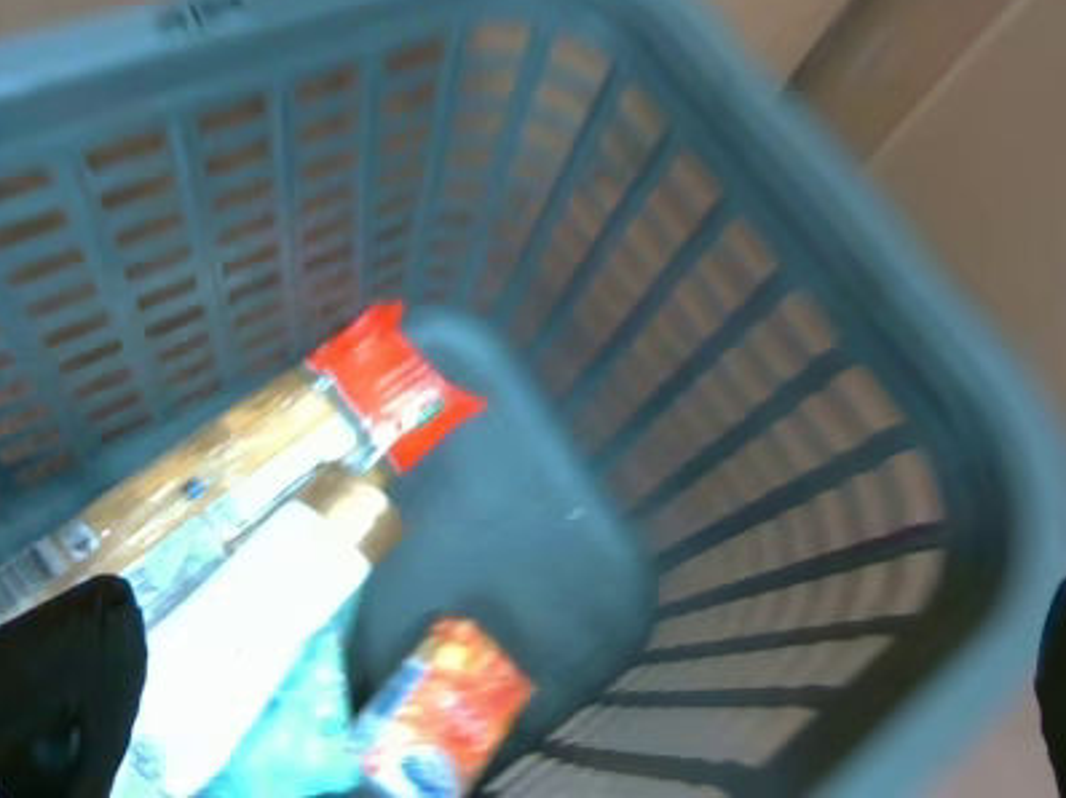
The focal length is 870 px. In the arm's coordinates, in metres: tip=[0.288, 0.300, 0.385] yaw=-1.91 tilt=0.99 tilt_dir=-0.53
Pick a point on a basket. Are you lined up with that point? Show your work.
Basket: at (57, 223)
Going straight down, the gripper lands at: (346, 754)
Error right in the image ≈ -0.127 m
Error up in the image ≈ 0.149 m
Image right, in the arm's axes = (cos(yaw), sin(yaw)) = (cos(-1.91), sin(-1.91)) = (-0.333, -0.943)
Image up, in the arm's axes = (-sin(yaw), cos(yaw)) = (0.943, -0.333)
Move = error right * image right + error up * image up = -0.127 * (-0.333, -0.943) + 0.149 * (0.943, -0.333) = (0.183, 0.070) m
Goal = tip + move = (0.288, 0.300) + (0.183, 0.070) = (0.471, 0.370) m
Length of the move = sqrt(0.183^2 + 0.070^2) = 0.196 m
Lined up (within 0.02 m)? 0.196 >= 0.02, so no
